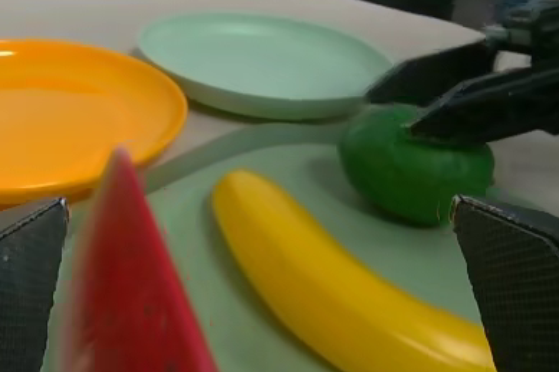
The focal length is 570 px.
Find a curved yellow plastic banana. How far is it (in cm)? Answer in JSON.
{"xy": [413, 351], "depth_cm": 17.8}
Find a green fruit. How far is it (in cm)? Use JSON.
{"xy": [413, 178], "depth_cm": 25.5}
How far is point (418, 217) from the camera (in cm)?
26.6
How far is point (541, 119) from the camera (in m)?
0.246
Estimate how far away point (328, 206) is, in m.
0.289
